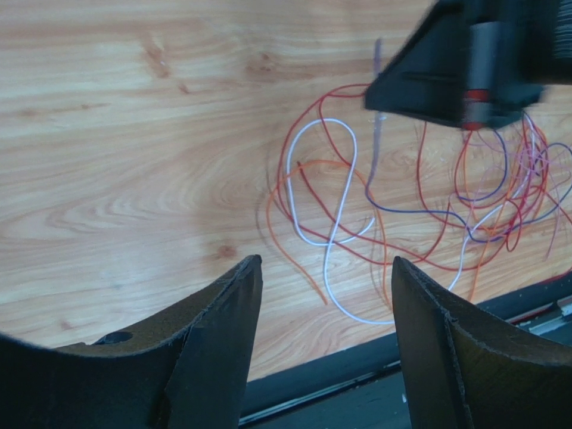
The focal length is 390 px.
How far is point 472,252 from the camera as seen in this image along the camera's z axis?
399 millimetres

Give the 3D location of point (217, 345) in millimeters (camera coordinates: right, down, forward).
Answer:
(-15, 30, 91)

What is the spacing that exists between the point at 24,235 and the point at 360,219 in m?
0.273

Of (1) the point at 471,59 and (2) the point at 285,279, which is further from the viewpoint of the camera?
(2) the point at 285,279

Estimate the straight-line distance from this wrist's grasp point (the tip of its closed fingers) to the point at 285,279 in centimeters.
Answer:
20.8

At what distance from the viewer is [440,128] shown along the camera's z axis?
0.394 meters

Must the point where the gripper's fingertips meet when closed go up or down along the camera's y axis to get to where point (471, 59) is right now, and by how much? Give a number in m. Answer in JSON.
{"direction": "up", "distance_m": 0.096}

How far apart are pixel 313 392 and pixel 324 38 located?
33.5cm

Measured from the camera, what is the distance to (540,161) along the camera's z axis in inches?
16.74

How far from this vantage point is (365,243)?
0.371 metres

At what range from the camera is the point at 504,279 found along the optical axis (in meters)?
0.408

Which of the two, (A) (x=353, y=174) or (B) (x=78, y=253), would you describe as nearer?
(B) (x=78, y=253)

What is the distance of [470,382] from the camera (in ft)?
0.206

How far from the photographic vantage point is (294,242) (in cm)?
35.5

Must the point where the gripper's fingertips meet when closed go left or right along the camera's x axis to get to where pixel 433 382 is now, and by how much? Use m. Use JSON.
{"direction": "right", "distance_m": 0.018}

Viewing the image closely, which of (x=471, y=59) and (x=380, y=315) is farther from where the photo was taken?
(x=380, y=315)

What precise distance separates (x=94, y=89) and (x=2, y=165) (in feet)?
0.283

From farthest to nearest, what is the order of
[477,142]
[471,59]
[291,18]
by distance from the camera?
1. [477,142]
2. [291,18]
3. [471,59]

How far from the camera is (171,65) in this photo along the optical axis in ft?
1.101

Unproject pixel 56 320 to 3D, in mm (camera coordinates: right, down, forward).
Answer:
(-173, 80, 311)

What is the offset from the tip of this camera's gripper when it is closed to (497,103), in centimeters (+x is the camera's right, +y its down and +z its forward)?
(8.5, -7.3, 2.5)

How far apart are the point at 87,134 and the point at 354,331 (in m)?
0.285

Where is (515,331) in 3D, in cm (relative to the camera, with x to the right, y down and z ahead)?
(4.7, 2.4, 7.4)

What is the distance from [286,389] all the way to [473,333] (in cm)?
31.4

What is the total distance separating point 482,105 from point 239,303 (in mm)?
151

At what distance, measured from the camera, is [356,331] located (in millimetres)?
366

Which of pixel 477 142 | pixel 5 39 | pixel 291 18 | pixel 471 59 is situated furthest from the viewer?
pixel 477 142
